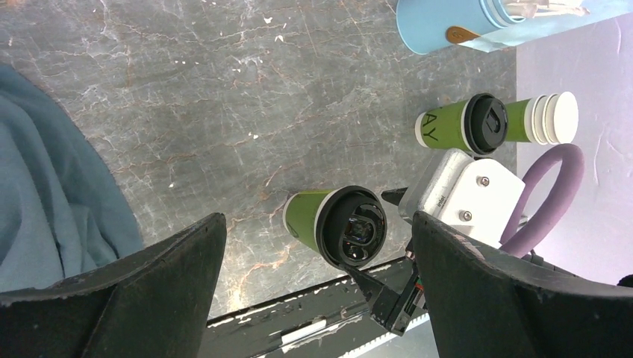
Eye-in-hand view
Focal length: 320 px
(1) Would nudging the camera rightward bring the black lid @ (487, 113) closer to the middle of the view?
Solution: Yes.
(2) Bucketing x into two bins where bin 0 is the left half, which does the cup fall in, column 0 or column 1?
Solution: Column 1.
